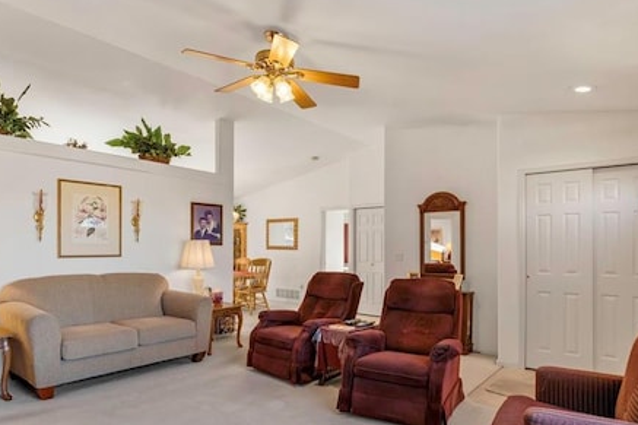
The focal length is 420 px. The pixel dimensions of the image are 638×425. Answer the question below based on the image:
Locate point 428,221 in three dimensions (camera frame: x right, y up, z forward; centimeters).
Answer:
(142, -12, 531)

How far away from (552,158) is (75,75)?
4795 millimetres

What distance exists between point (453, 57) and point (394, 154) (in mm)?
2564

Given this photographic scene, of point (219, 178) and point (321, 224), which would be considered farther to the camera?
point (321, 224)

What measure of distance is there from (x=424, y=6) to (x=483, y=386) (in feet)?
10.1

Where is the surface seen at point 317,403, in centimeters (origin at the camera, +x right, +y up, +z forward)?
(0, -151, 324)

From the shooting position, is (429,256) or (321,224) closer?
(429,256)

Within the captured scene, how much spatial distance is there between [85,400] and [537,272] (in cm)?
420

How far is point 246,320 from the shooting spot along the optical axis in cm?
717

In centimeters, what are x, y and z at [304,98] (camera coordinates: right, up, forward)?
(-10, 90, 350)

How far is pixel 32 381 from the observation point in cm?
344

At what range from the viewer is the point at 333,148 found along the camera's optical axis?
724cm

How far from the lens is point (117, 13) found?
3386 mm

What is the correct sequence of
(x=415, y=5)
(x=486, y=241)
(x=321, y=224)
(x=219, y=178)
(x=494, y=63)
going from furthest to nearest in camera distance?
(x=321, y=224), (x=219, y=178), (x=486, y=241), (x=494, y=63), (x=415, y=5)

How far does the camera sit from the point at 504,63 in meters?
3.10

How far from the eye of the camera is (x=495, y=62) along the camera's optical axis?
10.2ft

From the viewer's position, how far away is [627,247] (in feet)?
11.8

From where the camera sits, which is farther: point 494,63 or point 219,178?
point 219,178

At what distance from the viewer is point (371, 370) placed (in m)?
2.90

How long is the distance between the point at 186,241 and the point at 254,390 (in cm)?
242

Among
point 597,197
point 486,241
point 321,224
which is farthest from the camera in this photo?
point 321,224

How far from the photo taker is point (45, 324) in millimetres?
3491

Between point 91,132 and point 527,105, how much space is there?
5.28 metres
